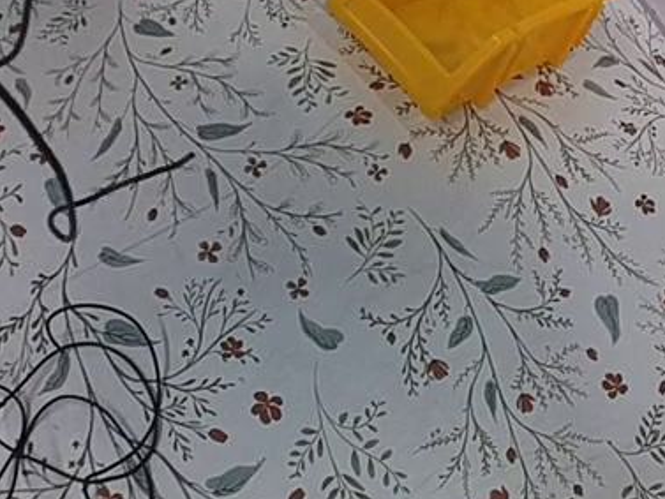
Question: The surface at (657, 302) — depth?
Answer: 350 millimeters

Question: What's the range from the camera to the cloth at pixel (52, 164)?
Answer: 349 millimeters

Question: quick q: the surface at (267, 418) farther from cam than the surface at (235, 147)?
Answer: no

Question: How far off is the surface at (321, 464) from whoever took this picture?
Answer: 289 millimeters

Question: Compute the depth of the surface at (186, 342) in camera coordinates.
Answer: 310 millimeters

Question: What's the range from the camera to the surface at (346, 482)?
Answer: 286 millimeters

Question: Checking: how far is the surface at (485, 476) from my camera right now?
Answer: 292 millimeters

